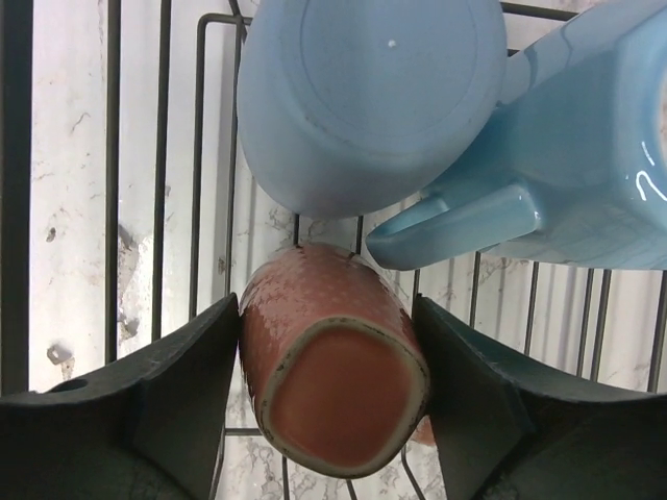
Q: A scan reads the image's pixels row by row starting from the bottom. Which does it reach first, the cup at (335,365) or the blue mug at (559,182)?
A: the cup
Q: If y coordinates were measured upward from the bottom edge of the photo, which of the cup at (335,365) or the blue mug at (559,182) would have the smaller y?
A: the cup
Q: Which direction, left or right, do you sweep the blue mug at (559,182) to get it closer to the gripper, as the camera sees it?
A: left
Q: In 'from the camera, the blue mug at (559,182) is on the ___ of the cup at (335,365)', which option is incorrect, left or right?
A: left
